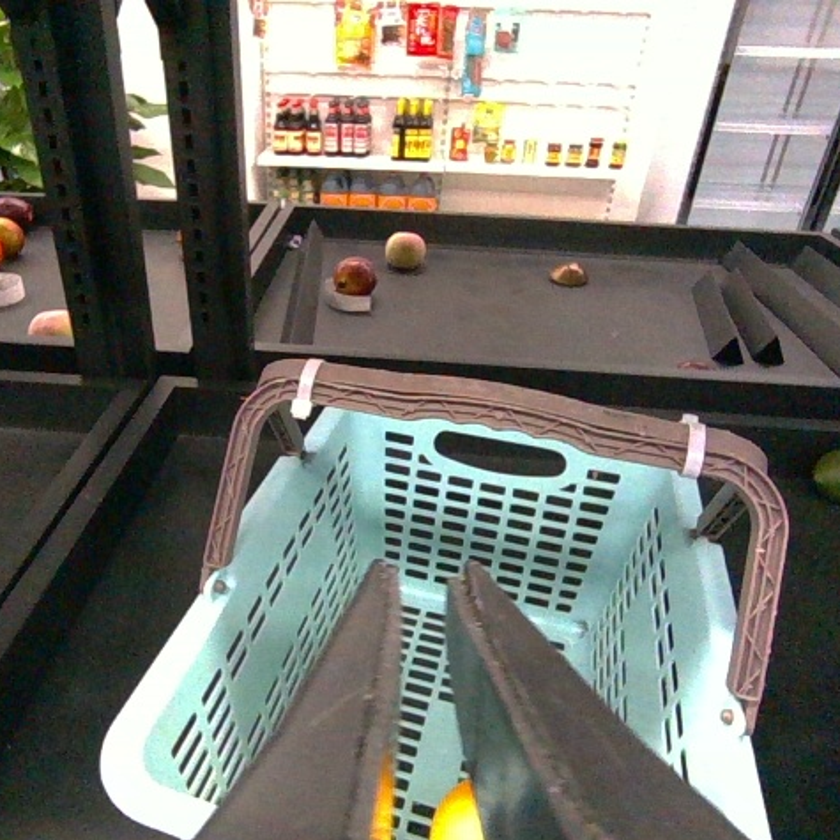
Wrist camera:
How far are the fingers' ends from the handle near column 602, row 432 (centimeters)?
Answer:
27.0 cm
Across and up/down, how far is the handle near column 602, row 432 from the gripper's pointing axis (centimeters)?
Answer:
11.2 cm right, 10.3 cm down
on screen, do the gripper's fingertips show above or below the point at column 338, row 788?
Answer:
above
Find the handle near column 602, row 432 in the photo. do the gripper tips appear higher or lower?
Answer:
lower
